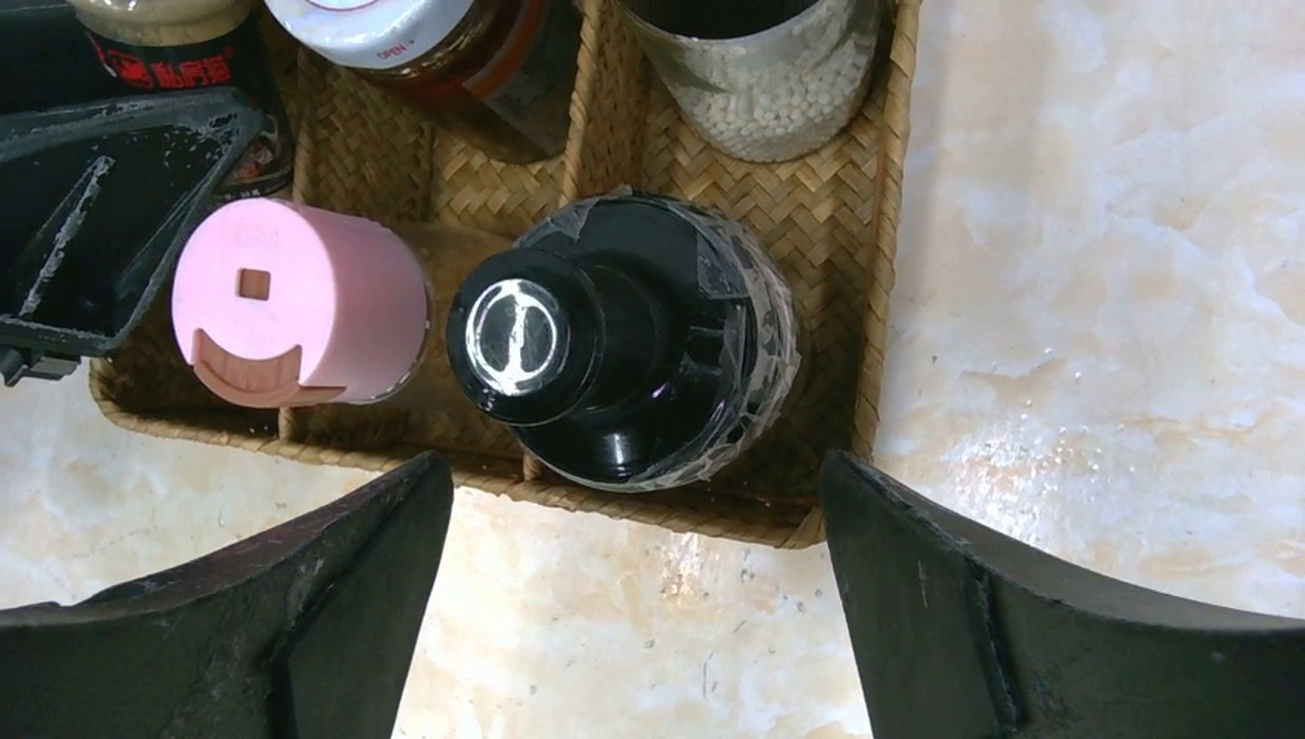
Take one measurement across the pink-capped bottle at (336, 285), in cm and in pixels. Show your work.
Real size ≈ 4.3 cm
Edges: (318, 403), (348, 216)
Apparent size = √((348 − 318)² + (403 − 216)²) = 189 px
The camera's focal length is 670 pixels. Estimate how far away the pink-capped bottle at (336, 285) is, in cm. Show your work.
Depth = focal length × real size ÷ apparent size = 670 × 4.3 ÷ 189 = 15.2 cm
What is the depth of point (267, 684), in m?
0.076
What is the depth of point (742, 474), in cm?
22.5
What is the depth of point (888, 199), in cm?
15.8
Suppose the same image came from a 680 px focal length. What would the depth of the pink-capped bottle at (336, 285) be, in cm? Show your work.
Depth = focal length × real size ÷ apparent size = 680 × 4.3 ÷ 189 = 15.5 cm
